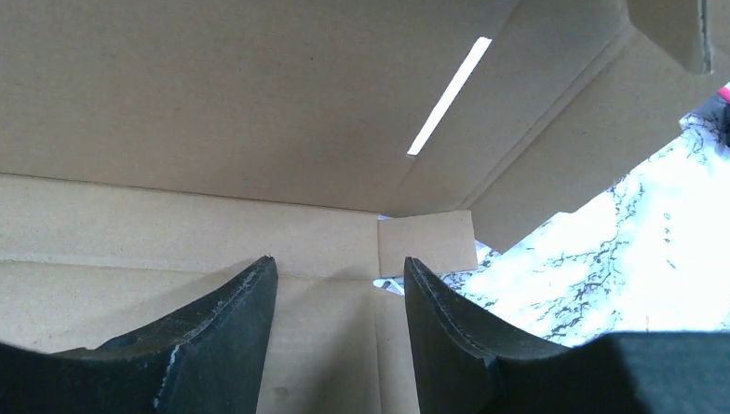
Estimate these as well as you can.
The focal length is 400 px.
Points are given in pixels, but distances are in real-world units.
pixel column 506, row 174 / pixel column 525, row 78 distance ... 0.04 m
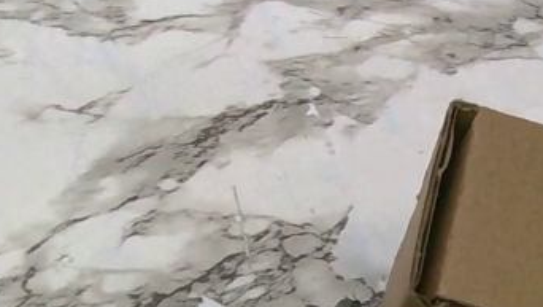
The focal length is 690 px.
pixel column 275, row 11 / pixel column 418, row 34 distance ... 0.06 m
